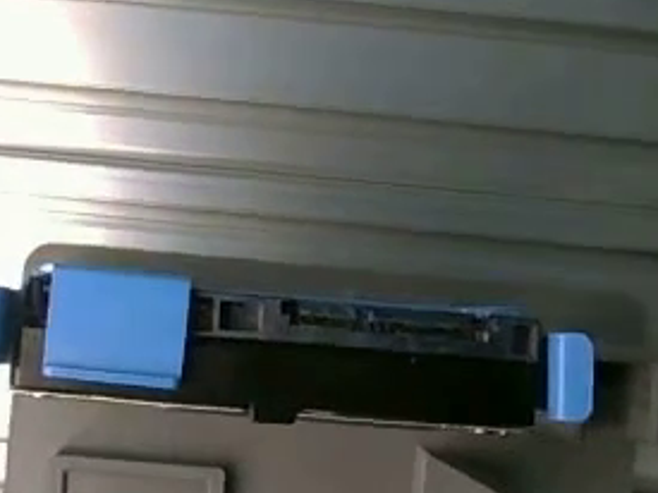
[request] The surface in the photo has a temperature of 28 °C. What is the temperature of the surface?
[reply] The surface is at 28 °C.
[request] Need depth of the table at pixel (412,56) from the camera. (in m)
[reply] It's 0.346 m away.
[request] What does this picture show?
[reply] It is a close-up of a long black part with blue end pieces set in a grey fixture, beside a grooved metal surface.
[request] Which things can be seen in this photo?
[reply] A long black part with blue pieces near its ends, a grey fixture and a grooved metal surface.
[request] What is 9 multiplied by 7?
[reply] 63
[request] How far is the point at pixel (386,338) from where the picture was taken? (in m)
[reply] Its depth is about 0.182 m.
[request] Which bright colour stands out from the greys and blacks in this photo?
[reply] Blue
